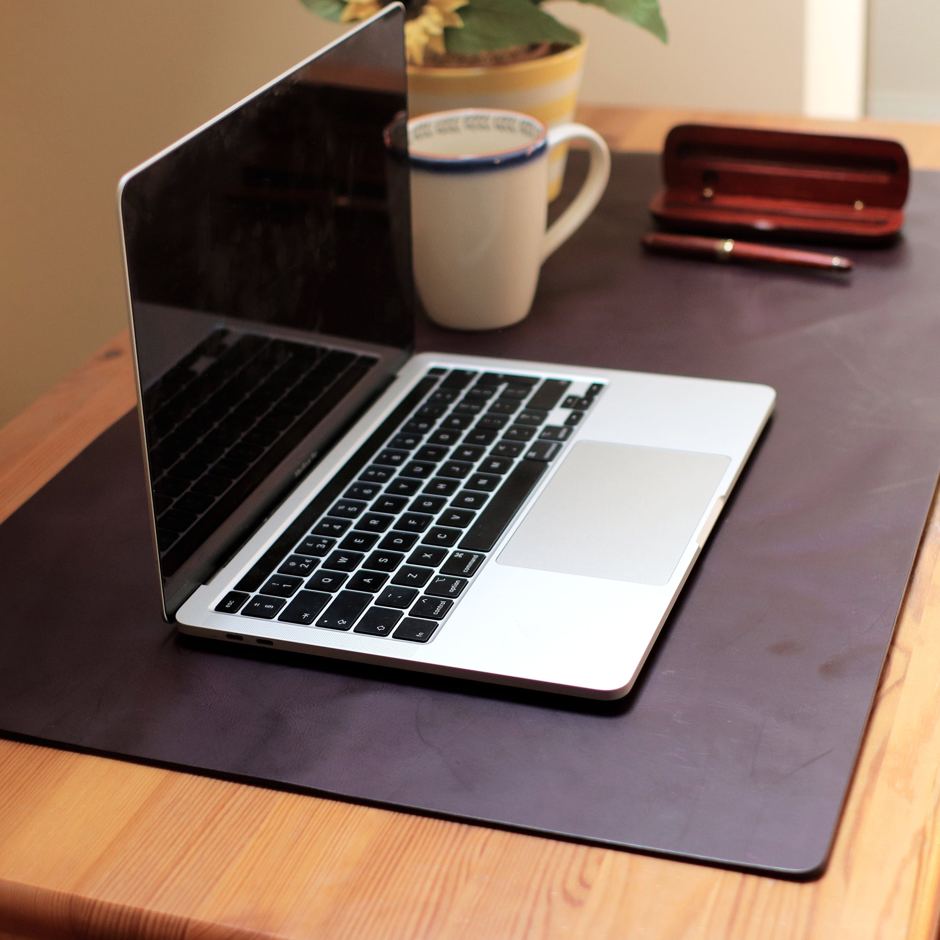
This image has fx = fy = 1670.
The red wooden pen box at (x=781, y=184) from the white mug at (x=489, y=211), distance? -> About 24.4 centimeters
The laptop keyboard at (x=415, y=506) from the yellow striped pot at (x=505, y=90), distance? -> About 38.0 centimeters
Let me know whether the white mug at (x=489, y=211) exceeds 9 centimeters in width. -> Yes
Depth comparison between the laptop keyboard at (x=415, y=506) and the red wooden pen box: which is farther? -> The red wooden pen box
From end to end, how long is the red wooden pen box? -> About 16.0 centimeters
